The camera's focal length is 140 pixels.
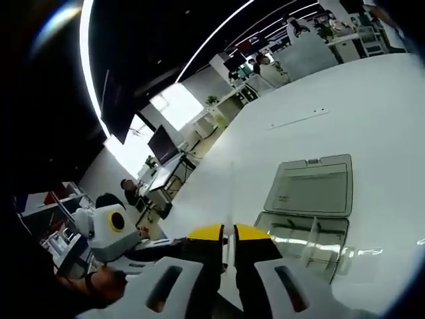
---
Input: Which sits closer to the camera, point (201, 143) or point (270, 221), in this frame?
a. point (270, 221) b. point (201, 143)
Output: a. point (270, 221)
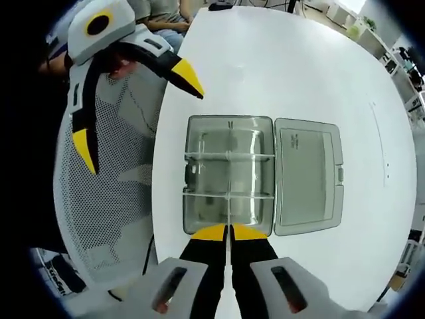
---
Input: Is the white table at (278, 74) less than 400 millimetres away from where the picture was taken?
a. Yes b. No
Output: a. Yes
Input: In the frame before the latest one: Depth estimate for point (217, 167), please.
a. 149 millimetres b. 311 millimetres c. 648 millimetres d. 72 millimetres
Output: c. 648 millimetres
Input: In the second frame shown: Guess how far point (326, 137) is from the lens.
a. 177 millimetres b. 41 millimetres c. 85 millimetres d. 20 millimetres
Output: a. 177 millimetres
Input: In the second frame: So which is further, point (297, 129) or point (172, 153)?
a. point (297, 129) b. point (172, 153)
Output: b. point (172, 153)
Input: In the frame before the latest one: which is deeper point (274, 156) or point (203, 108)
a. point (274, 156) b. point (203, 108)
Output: b. point (203, 108)
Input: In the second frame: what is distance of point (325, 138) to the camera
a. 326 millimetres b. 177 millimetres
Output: b. 177 millimetres
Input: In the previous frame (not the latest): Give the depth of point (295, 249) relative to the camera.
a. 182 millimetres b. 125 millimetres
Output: a. 182 millimetres
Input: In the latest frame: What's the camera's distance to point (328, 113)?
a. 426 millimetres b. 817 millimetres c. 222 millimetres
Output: c. 222 millimetres
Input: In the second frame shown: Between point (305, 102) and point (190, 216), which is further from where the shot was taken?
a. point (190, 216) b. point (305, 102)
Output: b. point (305, 102)
